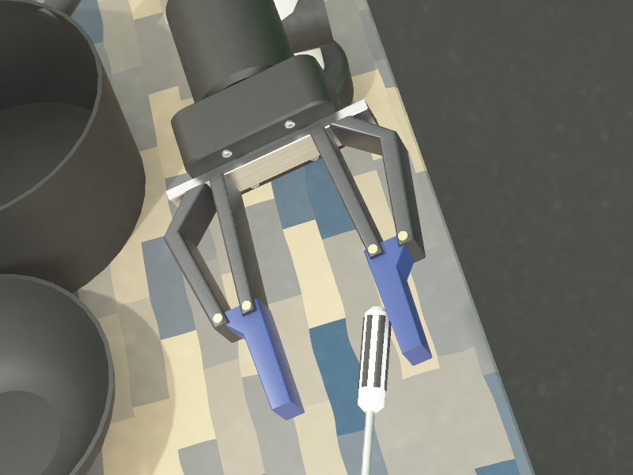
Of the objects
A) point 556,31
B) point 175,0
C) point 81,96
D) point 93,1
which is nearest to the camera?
point 175,0

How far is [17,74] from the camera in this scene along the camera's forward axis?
39.56 inches

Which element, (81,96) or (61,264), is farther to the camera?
(81,96)

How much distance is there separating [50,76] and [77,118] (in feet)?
0.12

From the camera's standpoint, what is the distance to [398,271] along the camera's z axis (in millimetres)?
601

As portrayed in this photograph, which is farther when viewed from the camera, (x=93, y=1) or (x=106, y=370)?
(x=93, y=1)

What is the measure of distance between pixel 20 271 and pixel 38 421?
0.10 metres

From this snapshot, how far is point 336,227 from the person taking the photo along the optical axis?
92.2 cm

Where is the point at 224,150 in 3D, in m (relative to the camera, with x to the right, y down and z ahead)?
(-0.045, -0.042, 0.639)

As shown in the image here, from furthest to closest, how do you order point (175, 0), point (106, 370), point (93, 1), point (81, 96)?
point (93, 1) > point (81, 96) > point (106, 370) > point (175, 0)

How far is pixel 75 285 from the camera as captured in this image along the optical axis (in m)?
0.93

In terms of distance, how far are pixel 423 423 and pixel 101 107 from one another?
0.29 meters

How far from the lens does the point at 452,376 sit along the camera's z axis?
0.84m

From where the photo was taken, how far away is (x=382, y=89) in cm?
98.4

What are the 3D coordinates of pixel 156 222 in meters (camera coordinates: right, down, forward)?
(-0.115, -0.011, 0.952)

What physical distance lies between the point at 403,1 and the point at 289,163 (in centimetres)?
130.1

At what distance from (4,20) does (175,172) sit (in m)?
0.16

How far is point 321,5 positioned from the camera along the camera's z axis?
2.902 feet

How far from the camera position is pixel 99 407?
33.33 inches

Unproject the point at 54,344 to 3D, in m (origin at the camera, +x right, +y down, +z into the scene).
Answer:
(-0.174, 0.072, 0.882)

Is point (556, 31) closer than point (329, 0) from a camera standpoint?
No

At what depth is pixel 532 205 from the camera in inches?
66.16

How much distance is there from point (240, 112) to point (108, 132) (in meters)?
0.27
